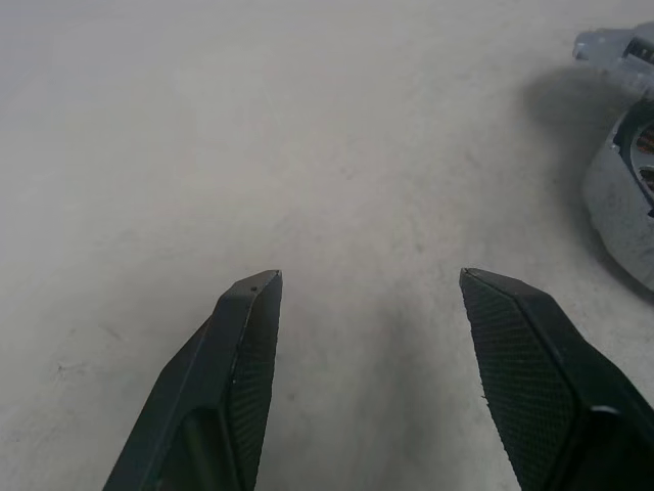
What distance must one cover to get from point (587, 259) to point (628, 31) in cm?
8.0

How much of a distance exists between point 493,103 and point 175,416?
7.56 inches

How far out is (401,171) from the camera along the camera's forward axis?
0.168m

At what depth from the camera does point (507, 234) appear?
0.480 ft

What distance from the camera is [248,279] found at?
0.318ft

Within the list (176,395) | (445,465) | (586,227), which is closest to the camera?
(176,395)

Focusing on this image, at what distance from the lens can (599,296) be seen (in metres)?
0.132

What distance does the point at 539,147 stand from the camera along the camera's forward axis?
0.171 m

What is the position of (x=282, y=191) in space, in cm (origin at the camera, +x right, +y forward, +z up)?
(-1.8, 16.5, 2.3)

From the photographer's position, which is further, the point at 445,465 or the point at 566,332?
the point at 445,465

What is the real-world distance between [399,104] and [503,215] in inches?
3.12

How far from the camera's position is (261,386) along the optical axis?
0.079 metres

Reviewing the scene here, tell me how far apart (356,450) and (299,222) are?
0.267 ft

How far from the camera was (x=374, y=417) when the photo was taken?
0.113m

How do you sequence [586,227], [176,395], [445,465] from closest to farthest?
[176,395], [445,465], [586,227]

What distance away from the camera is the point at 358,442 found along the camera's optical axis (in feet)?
0.360

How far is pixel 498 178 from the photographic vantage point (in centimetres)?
16.2

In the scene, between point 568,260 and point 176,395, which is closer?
point 176,395

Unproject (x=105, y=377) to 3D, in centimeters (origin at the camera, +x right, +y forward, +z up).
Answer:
(-6.7, 12.0, -3.9)

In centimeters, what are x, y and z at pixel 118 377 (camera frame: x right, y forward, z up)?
(-6.3, 12.0, -3.9)

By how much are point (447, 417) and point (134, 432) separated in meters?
0.085

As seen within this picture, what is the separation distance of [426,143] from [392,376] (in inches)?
4.13

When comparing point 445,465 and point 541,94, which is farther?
point 541,94
